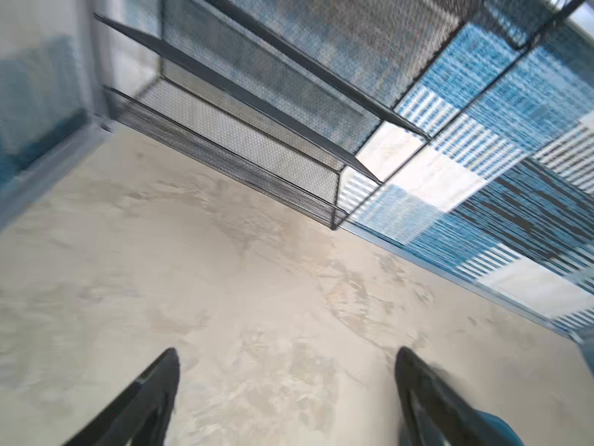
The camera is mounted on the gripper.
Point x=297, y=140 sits 40.3 centimeters from the camera.
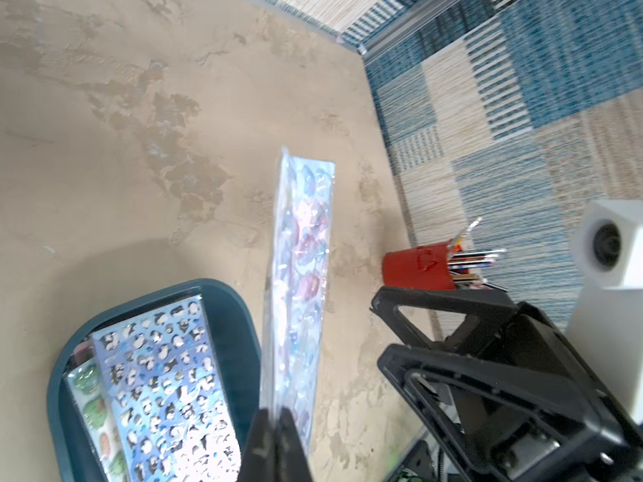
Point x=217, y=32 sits 42.3 centimeters from the camera.
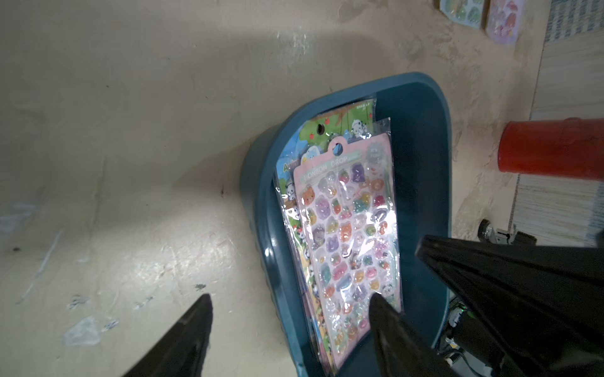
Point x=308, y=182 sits 15.9 centimeters from the camera.
